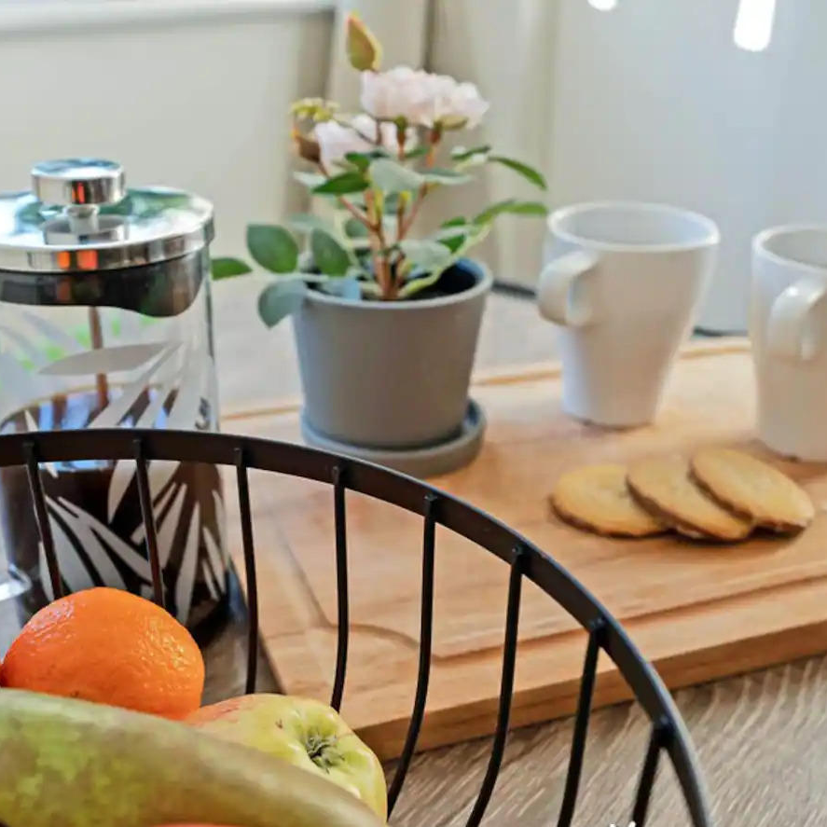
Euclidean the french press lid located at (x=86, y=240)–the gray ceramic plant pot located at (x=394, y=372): 211 mm
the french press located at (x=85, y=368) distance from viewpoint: 602 mm
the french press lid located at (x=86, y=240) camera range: 573 mm
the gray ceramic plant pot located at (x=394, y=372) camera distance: 745 mm
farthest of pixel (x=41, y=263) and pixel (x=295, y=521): pixel (x=295, y=521)
